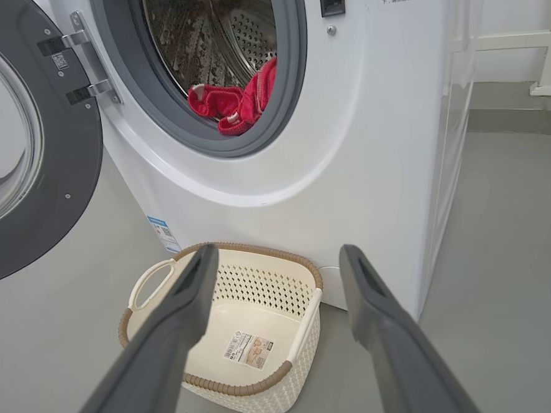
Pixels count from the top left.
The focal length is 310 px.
How far back from the lens is the clothes at pixel (x=234, y=105)? Round it. Answer: 0.48m, roughly.
depth check: the spot at (x=317, y=259) vs the spot at (x=435, y=73), which is farther Answer: That's the spot at (x=317, y=259).
Quick one: depth of the spot at (x=504, y=22)? Round it. Answer: Roughly 0.81m.
Estimate how far the clothes at pixel (x=234, y=105) lies from the spot at (x=435, y=73) in the physical scene. Round it. Answer: ~0.31m
Tell me the distance between the camera and the spot at (x=175, y=8). Round it. Answer: 0.52m from the camera.
